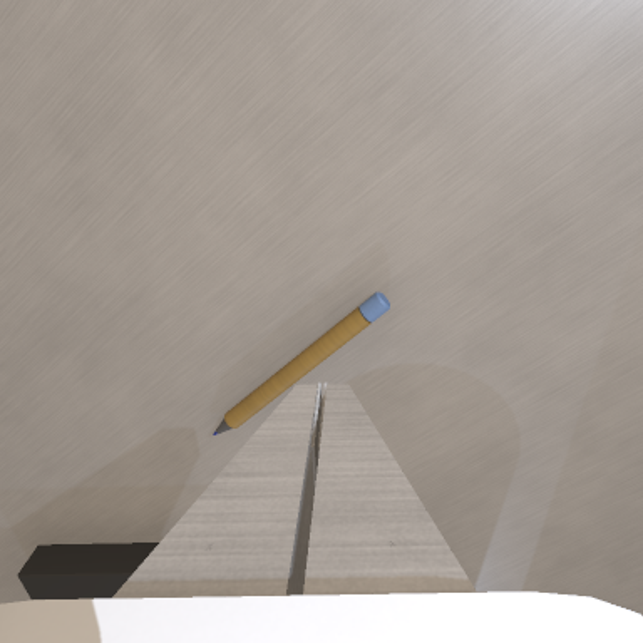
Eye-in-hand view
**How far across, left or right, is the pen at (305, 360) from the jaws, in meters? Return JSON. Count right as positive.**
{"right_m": -0.015}

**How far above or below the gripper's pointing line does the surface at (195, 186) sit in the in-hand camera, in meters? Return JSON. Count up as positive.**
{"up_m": 0.043}

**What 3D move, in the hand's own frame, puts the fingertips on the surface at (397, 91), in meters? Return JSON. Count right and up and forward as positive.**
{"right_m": 0.026, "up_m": 0.080, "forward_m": 0.094}

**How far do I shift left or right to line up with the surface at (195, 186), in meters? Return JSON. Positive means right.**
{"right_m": -0.059}

